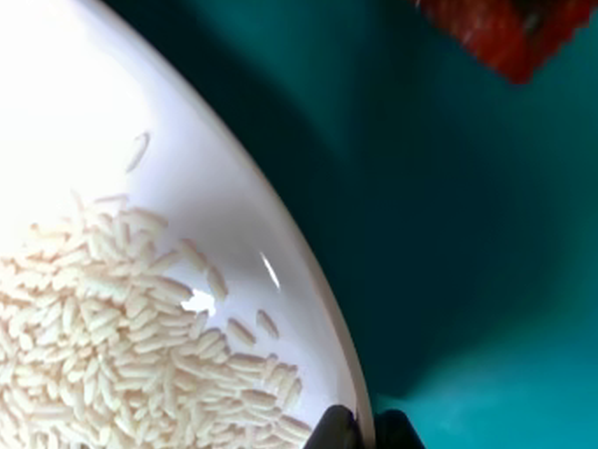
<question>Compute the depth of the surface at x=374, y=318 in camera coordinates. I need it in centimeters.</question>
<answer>9.7</answer>
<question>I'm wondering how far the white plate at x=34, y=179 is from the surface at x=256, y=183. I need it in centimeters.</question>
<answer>3.7</answer>
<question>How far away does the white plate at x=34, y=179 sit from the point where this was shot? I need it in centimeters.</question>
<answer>9.6</answer>
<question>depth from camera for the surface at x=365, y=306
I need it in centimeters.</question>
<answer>9.6</answer>
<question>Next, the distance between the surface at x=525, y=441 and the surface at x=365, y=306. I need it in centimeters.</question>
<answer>3.9</answer>
